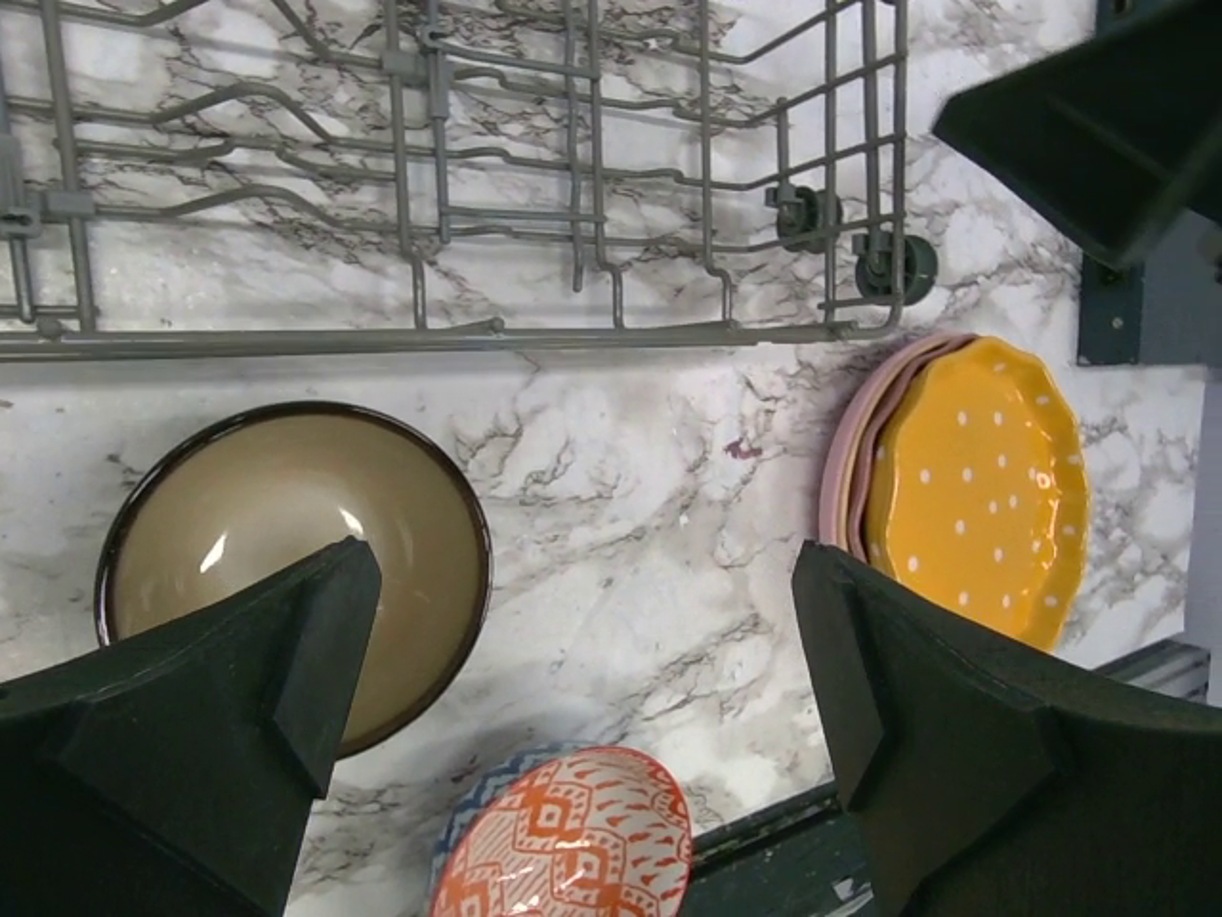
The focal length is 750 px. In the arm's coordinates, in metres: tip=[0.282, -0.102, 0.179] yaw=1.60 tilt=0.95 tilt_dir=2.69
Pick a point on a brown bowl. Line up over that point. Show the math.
Brown bowl: pixel (277, 482)
Spot straight below the gripper: (391, 500)
Offset right in the image ~ -0.033 m
Offset up in the image ~ 0.007 m
Image right, in the arm's axes = (cos(yaw), sin(yaw)) = (cos(1.60), sin(1.60)) = (-0.029, 1.000)
Image up, in the arm's axes = (-sin(yaw), cos(yaw)) = (-1.000, -0.029)
Move = offset right * image right + offset up * image up = -0.033 * (-0.029, 1.000) + 0.007 * (-1.000, -0.029) = (-0.006, -0.033) m
Goal = tip + move = (0.282, -0.102) + (-0.006, -0.033) = (0.276, -0.135) m
Distance to move = sqrt((-0.006)**2 + (-0.033)**2) = 0.034 m
Lined up before the move (within 0.02 m)? 0.034 >= 0.02, so no
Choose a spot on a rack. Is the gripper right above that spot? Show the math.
Rack: pixel (812, 224)
Spot straight below the gripper: (391, 500)
Offset right in the image ~ 0.188 m
Offset up in the image ~ 0.117 m
Image right, in the arm's axes = (cos(yaw), sin(yaw)) = (cos(1.60), sin(1.60)) = (-0.029, 1.000)
Image up, in the arm's axes = (-sin(yaw), cos(yaw)) = (-1.000, -0.029)
Move = offset right * image right + offset up * image up = 0.188 * (-0.029, 1.000) + 0.117 * (-1.000, -0.029) = (-0.122, 0.185) m
Goal = tip + move = (0.282, -0.102) + (-0.122, 0.185) = (0.160, 0.083) m
Distance to move = sqrt((-0.122)**2 + 0.185**2) = 0.222 m
Lined up (within 0.02 m)? 0.222 >= 0.02, so no
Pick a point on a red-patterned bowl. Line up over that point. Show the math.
Red-patterned bowl: pixel (587, 839)
Spot straight below the gripper: (391, 500)
Offset right in the image ~ 0.093 m
Offset up in the image ~ -0.166 m
Image right, in the arm's axes = (cos(yaw), sin(yaw)) = (cos(1.60), sin(1.60)) = (-0.029, 1.000)
Image up, in the arm's axes = (-sin(yaw), cos(yaw)) = (-1.000, -0.029)
Move = offset right * image right + offset up * image up = 0.093 * (-0.029, 1.000) + (-0.166) * (-1.000, -0.029) = (0.163, 0.098) m
Goal = tip + move = (0.282, -0.102) + (0.163, 0.098) = (0.445, -0.004) m
Distance to move = sqrt(0.163**2 + 0.098**2) = 0.190 m
Lined up before the move (within 0.02 m)? 0.190 >= 0.02, so no
